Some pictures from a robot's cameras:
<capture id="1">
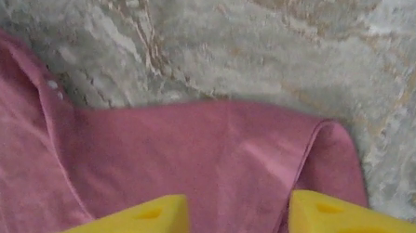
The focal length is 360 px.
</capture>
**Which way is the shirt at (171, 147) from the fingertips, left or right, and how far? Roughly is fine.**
Left 5 centimeters

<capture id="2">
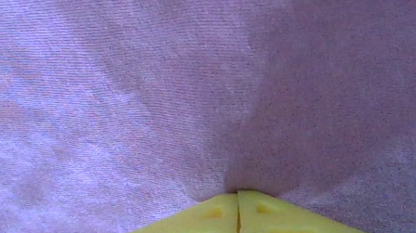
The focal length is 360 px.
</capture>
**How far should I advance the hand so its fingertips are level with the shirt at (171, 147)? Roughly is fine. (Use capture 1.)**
17 centimeters

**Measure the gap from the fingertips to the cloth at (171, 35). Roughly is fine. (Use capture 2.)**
5 centimeters

